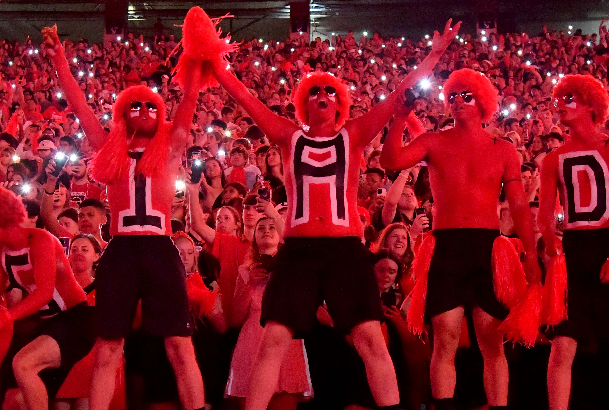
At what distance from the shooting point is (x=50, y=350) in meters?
4.32

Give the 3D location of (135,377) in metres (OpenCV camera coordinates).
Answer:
(-0.96, 0.98, 4.83)

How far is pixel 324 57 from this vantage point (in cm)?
1601

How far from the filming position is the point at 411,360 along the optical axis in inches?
186

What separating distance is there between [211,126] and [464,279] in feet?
20.4

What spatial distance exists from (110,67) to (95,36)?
7869mm

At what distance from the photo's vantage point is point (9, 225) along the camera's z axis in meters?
4.42

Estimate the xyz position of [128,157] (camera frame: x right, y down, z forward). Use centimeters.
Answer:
(-85, -23, 409)

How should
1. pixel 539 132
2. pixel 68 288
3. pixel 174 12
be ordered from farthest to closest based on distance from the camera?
1. pixel 174 12
2. pixel 539 132
3. pixel 68 288

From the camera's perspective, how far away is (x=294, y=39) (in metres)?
18.5

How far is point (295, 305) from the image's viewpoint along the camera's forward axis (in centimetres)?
373

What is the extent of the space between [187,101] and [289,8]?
1886 centimetres

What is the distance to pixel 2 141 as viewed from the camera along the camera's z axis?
8931 millimetres

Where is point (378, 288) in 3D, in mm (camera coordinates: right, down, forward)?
(336, 379, 3818)

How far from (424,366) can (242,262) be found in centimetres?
138

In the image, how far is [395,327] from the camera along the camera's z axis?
477cm

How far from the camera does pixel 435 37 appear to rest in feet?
13.7

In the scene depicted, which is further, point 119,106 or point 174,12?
point 174,12

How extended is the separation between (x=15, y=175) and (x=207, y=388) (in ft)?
10.6

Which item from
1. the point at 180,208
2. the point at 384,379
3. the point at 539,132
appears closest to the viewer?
the point at 384,379

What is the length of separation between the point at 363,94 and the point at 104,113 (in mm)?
3866

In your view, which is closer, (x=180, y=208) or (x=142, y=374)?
(x=142, y=374)

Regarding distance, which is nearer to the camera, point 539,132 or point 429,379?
point 429,379
